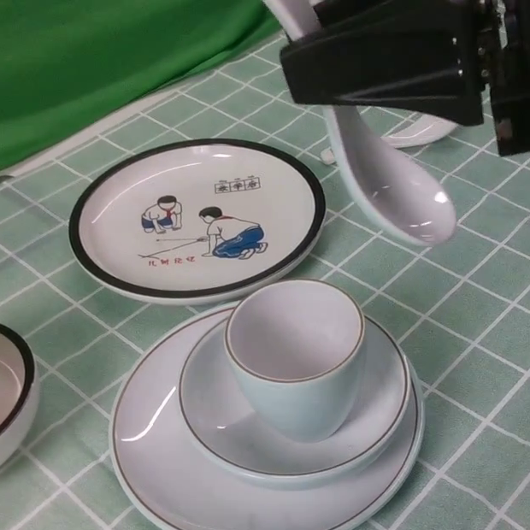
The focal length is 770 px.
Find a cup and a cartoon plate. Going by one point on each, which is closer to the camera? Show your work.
Cup: pixel (294, 330), depth ≈ 41.9 cm
Cartoon plate: pixel (195, 223), depth ≈ 59.3 cm
Depths: 41.9 < 59.3
Answer: cup
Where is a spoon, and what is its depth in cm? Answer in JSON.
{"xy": [397, 193], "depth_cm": 33.1}
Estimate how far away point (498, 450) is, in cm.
44.5
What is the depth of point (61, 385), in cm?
49.1
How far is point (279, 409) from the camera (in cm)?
39.4
